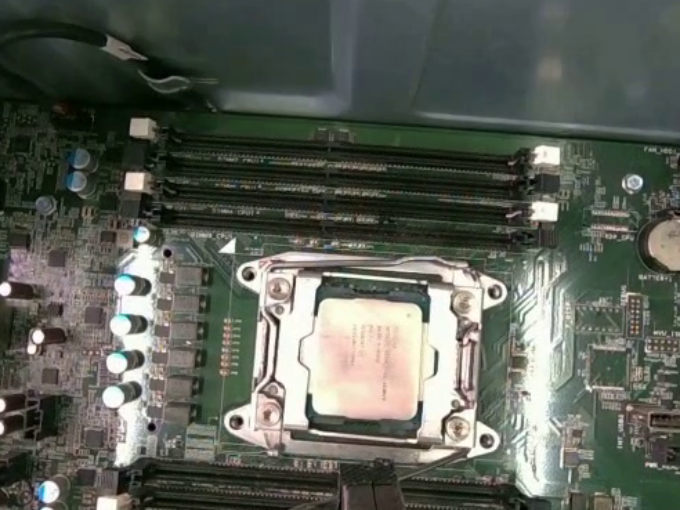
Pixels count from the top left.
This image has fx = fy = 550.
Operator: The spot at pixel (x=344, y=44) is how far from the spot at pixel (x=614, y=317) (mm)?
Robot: Approx. 142 mm
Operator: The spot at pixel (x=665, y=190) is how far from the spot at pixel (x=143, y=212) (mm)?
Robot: Approx. 200 mm
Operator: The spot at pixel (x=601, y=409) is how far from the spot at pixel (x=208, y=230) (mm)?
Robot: Approx. 165 mm
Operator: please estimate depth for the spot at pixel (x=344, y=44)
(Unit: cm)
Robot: Approx. 16.4 cm
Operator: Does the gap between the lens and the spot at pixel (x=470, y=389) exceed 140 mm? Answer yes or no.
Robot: Yes
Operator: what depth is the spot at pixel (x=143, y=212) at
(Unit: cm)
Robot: Approx. 19.8 cm
